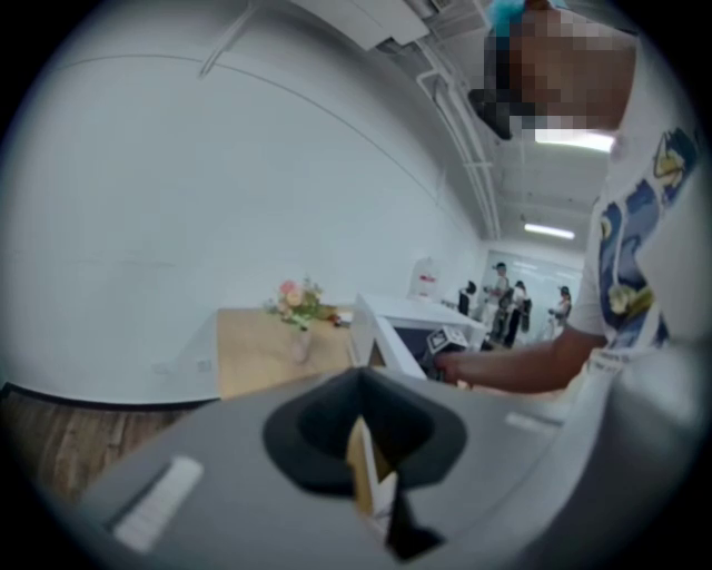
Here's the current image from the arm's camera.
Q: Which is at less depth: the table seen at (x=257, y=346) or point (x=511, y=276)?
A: table seen at (x=257, y=346)
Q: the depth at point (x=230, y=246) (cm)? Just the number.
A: 72.2
